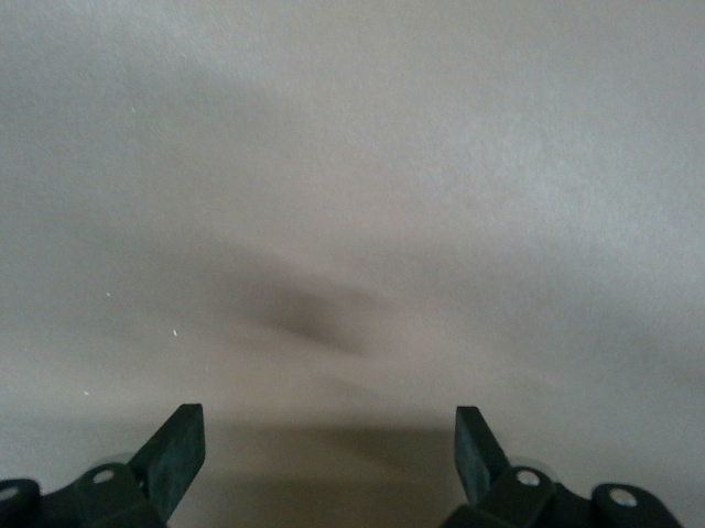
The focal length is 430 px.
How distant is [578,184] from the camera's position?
0.649 ft

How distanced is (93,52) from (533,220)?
206 millimetres

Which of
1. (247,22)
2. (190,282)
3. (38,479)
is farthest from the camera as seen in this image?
(38,479)

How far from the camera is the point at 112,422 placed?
22.3 centimetres

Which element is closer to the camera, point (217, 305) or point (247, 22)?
point (247, 22)

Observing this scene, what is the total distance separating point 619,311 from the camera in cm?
21.8

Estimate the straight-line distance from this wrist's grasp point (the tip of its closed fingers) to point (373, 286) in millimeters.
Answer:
72

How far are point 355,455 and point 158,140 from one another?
0.19 metres

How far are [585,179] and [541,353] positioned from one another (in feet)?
0.30

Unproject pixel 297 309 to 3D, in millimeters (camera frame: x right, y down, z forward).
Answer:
(-28, 20, 210)

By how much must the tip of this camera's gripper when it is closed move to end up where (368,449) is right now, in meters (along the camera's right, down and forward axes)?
(0.017, 0.038, 0.071)

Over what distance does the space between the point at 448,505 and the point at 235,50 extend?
0.26m

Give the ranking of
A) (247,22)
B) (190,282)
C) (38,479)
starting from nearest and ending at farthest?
(247,22)
(190,282)
(38,479)

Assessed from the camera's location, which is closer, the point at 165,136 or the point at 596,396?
the point at 165,136

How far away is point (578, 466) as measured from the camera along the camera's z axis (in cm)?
24.5

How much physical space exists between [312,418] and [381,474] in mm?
54

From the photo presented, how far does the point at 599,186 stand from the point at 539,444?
0.475 ft

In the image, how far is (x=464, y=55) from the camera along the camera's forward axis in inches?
7.10

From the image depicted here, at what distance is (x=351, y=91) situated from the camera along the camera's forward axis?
0.18 m

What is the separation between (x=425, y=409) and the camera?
0.23m

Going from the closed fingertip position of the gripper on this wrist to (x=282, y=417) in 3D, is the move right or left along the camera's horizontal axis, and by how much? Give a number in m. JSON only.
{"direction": "left", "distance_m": 0.029}

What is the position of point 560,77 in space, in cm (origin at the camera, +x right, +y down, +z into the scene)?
(8.9, -8.3, 18.4)

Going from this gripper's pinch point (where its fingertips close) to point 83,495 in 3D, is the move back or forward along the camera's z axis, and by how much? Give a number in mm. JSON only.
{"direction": "back", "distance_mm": 65}

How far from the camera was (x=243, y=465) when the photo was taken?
235 mm

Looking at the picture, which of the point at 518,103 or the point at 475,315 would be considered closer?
the point at 518,103

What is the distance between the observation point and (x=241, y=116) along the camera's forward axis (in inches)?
7.23

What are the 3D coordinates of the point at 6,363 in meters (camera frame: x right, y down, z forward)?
(-0.174, 0.047, 0.211)
